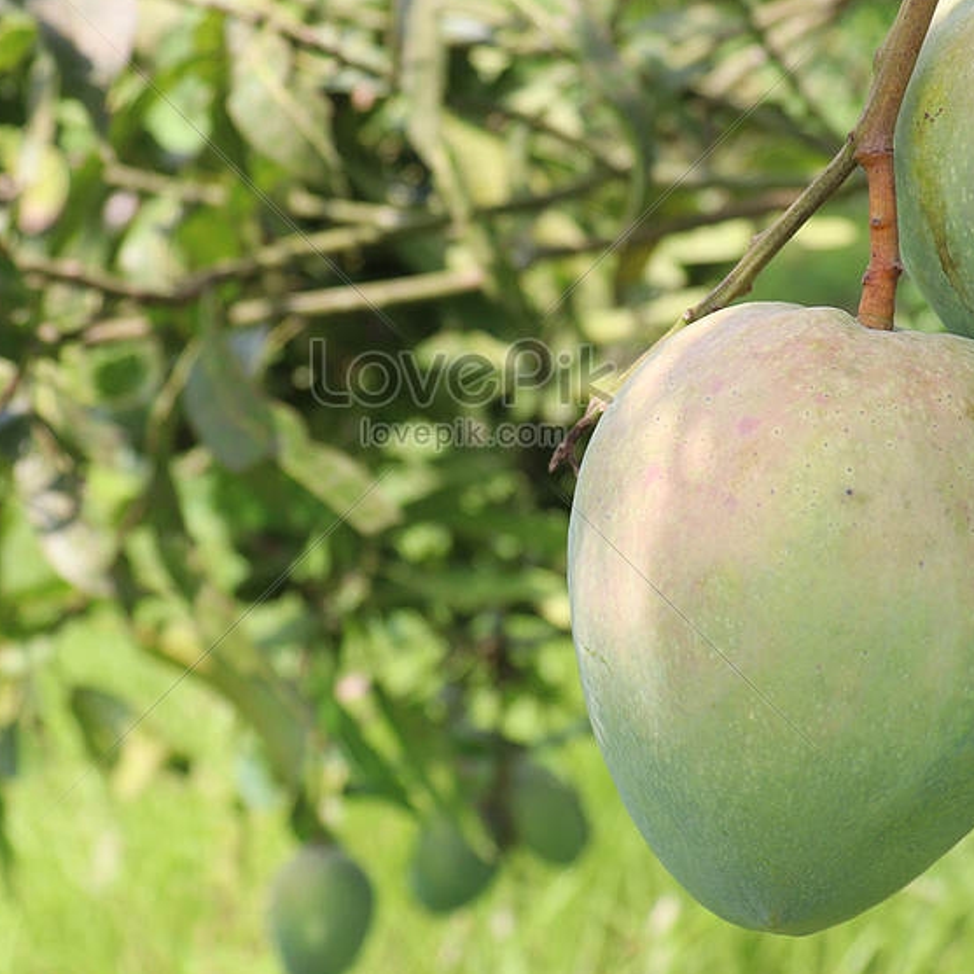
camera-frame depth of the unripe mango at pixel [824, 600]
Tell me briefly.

I'd estimate 0.348 m.

